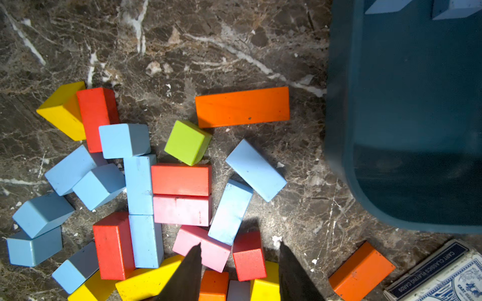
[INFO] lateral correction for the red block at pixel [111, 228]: Left
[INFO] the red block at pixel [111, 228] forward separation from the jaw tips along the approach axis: 6.1 cm
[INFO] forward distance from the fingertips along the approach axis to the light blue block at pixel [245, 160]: 8.5 cm
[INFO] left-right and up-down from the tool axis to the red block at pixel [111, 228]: Left 13.3 cm; down 5.3 cm
